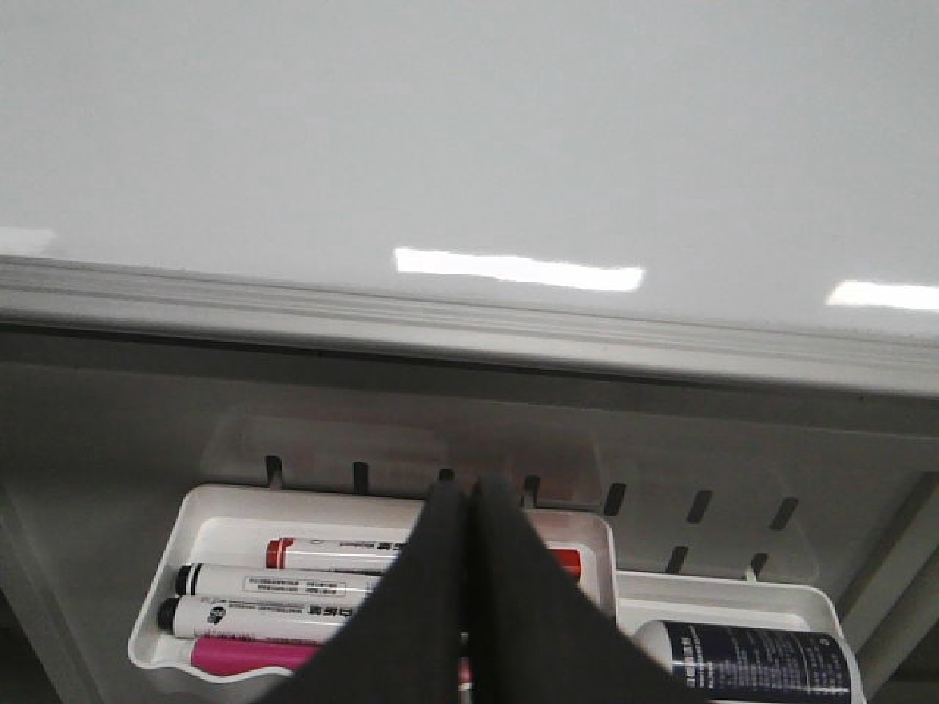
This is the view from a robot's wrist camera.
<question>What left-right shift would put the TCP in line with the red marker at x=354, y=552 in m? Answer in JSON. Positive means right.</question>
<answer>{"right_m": -0.054}</answer>
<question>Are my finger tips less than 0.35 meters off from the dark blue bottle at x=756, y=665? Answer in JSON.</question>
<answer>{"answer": true}</answer>
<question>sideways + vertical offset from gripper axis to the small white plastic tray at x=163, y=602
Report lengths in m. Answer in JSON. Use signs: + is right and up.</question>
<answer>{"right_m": -0.130, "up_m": -0.142}</answer>
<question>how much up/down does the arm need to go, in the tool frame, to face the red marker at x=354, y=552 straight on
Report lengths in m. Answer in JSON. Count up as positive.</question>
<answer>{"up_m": -0.139}</answer>
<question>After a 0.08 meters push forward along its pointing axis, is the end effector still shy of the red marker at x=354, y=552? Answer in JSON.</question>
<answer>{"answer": true}</answer>
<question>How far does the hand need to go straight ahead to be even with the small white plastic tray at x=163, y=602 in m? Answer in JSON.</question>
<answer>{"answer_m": 0.151}</answer>
